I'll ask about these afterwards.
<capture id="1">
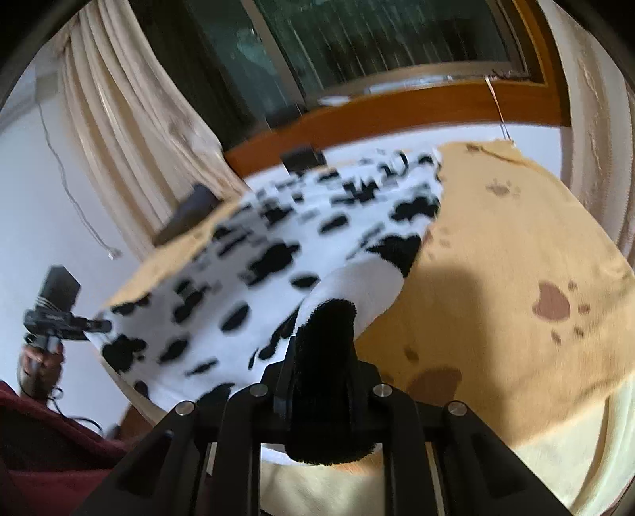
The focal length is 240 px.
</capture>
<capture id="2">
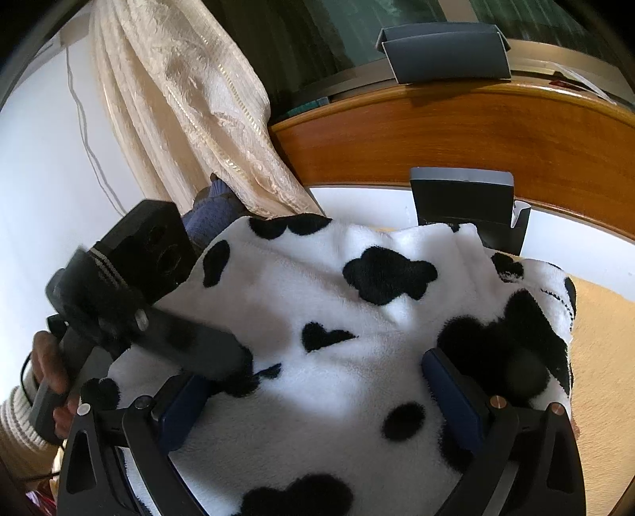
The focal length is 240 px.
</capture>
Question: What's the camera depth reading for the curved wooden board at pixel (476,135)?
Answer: 6.3 inches.

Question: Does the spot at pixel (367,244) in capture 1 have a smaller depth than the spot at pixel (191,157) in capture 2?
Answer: Yep.

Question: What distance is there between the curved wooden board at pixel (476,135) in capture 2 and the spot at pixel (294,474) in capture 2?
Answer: 10.7 inches.

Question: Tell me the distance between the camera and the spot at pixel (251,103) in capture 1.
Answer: 32.1 inches.

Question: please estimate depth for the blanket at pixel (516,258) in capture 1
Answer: 6.7 inches.

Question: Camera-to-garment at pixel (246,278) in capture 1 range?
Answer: 12.1 inches.

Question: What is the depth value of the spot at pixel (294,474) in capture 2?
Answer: 2.8 inches.

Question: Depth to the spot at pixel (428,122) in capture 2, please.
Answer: 7.2 inches.

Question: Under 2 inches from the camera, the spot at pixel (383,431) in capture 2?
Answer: Nope.

